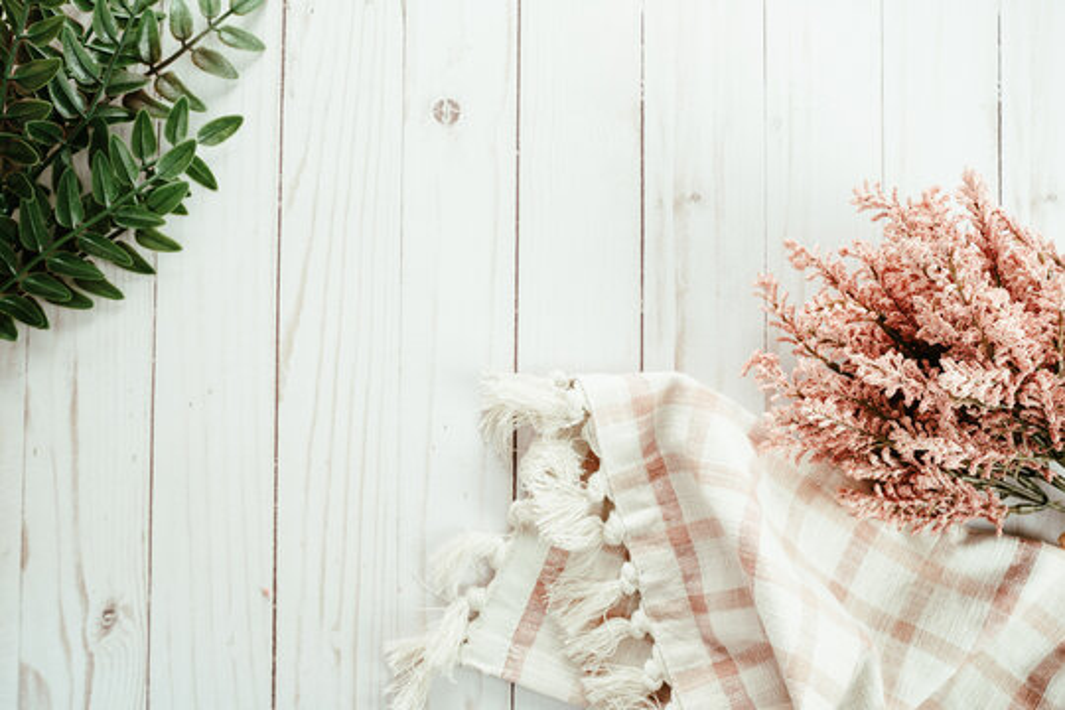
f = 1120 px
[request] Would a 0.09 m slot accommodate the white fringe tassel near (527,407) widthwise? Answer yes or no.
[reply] yes
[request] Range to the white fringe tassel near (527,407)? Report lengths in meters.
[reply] roughly 0.772 m
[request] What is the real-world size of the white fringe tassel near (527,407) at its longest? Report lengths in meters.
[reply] roughly 0.070 m
